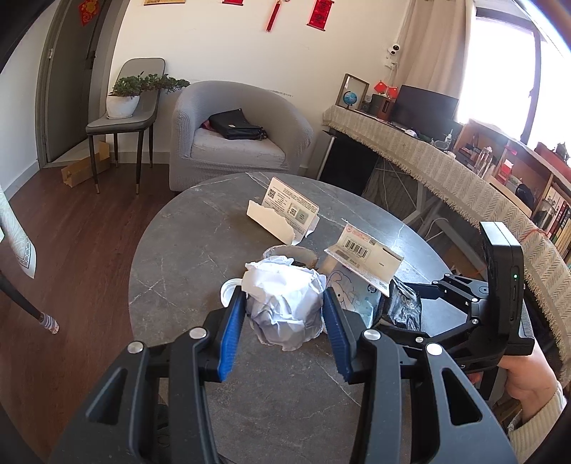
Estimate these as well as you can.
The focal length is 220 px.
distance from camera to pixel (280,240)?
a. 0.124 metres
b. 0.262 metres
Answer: b
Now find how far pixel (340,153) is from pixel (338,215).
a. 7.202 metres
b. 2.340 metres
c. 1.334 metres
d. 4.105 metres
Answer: c
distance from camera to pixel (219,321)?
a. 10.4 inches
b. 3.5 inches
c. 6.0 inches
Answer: b
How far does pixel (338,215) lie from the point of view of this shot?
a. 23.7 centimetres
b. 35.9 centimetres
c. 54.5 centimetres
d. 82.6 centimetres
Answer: b
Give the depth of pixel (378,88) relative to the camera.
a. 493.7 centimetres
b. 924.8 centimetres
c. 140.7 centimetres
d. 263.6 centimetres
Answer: c
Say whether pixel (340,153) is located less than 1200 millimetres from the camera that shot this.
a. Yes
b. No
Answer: b
